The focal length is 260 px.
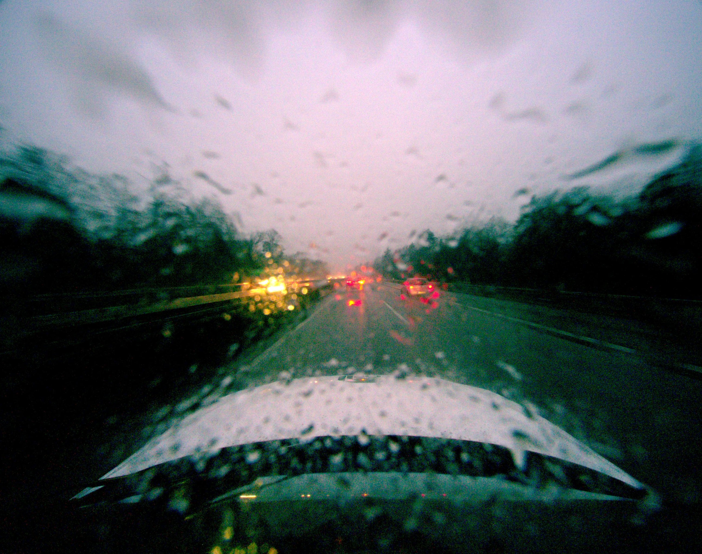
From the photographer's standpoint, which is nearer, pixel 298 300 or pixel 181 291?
pixel 181 291

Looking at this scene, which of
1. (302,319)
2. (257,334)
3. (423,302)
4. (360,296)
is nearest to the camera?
(257,334)

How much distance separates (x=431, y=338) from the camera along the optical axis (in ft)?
21.1

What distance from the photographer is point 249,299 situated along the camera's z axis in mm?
9995

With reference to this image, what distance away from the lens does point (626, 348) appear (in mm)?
5371

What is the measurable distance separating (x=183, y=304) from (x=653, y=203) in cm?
4354

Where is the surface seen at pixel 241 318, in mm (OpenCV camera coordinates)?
(-3563, 1333, 8198)

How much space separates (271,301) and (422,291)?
9.14 metres

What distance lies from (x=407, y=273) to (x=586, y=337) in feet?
34.4

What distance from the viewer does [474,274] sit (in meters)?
22.0

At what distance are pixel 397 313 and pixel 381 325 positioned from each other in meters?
2.86

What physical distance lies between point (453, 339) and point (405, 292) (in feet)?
33.0

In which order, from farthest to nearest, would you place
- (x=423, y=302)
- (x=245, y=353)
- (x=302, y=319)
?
(x=423, y=302) > (x=302, y=319) > (x=245, y=353)

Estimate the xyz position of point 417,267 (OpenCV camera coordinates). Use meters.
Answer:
(3.83, -0.48, 16.25)

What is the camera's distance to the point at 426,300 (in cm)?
1605

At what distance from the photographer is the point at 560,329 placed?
23.5 ft

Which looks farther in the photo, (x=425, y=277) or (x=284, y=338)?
(x=425, y=277)

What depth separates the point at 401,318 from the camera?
964 centimetres

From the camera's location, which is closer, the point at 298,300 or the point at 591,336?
the point at 591,336

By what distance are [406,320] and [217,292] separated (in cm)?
606

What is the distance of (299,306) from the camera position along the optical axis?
12.1 m

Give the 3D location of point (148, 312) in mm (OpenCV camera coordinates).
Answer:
(-4364, 769, 5531)

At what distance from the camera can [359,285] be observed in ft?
85.1
